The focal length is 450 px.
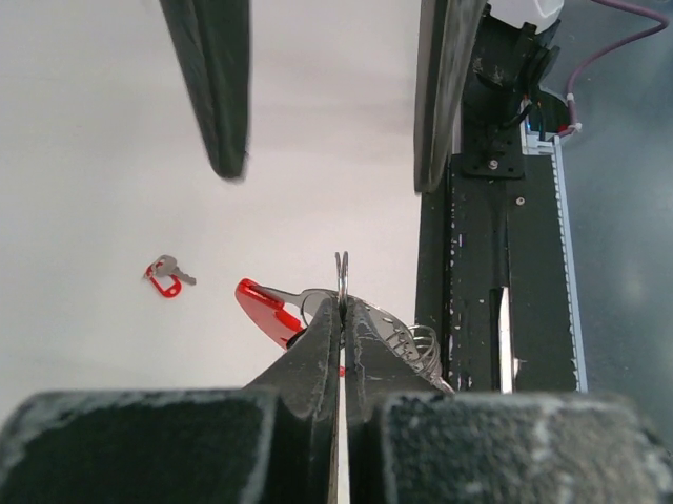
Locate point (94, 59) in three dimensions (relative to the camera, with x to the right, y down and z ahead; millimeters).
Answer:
(-348, -277, 655)

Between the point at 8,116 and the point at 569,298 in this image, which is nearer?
the point at 569,298

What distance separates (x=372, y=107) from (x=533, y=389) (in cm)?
38.3

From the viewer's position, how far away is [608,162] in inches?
20.50

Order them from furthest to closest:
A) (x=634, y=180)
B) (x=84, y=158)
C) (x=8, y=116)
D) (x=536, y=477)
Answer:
(x=8, y=116) → (x=84, y=158) → (x=634, y=180) → (x=536, y=477)

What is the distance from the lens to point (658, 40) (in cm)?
60.5

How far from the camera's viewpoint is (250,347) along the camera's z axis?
45.4 cm

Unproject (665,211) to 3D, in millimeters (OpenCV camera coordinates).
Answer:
(365, -45, 487)

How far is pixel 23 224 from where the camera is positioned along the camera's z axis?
21.07 inches

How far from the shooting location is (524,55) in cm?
43.0

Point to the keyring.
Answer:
[344,271]

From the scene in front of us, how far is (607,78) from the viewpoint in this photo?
579 millimetres

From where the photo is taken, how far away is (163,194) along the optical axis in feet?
1.778

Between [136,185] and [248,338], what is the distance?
24.6 cm

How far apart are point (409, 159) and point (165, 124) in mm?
318

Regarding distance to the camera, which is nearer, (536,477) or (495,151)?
(536,477)

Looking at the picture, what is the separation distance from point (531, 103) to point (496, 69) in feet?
0.309

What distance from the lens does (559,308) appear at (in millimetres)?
446
